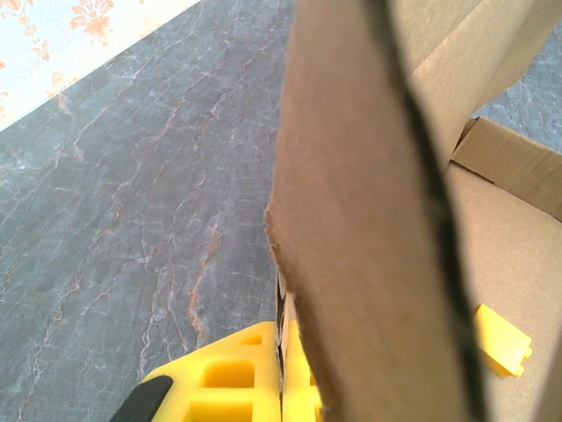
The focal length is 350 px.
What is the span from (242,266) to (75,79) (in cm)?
29.9

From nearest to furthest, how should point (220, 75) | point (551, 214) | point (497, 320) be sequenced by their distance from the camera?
point (497, 320)
point (551, 214)
point (220, 75)

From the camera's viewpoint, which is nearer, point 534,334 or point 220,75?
point 534,334

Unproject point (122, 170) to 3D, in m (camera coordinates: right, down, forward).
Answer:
(-0.144, -0.039, 0.321)

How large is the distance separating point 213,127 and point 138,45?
17.2 centimetres

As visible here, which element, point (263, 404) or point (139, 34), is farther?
point (139, 34)

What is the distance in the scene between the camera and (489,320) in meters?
0.248

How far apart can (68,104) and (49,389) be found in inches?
10.95

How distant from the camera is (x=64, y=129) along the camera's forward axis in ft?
1.129

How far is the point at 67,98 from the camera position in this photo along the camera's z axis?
36.7 centimetres

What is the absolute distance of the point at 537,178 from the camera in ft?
0.994

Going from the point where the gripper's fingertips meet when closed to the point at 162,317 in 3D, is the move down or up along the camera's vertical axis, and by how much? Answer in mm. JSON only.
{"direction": "down", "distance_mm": 43}

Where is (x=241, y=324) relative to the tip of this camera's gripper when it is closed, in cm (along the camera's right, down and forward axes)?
(-2.8, 4.9, 16.1)

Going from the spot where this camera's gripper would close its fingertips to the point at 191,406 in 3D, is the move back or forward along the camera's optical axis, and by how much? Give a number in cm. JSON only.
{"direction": "back", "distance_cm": 3.5}

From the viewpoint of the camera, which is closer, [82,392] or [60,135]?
[82,392]

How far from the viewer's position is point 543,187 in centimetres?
30.6

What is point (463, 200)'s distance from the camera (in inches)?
12.51

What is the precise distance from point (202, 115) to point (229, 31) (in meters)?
0.158

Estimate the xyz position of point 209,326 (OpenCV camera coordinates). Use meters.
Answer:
(-0.049, 0.084, 0.252)

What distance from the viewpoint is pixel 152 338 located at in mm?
246

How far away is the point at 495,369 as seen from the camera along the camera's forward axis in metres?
0.238

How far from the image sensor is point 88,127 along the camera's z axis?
347 millimetres

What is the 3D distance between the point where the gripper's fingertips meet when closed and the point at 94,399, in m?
0.198

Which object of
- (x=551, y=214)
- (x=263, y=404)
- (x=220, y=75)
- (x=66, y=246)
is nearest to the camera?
(x=263, y=404)

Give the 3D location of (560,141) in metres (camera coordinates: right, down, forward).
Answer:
(0.309, -0.077, 0.373)

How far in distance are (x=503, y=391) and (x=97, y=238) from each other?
1.067 ft

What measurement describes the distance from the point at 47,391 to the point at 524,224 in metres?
0.397
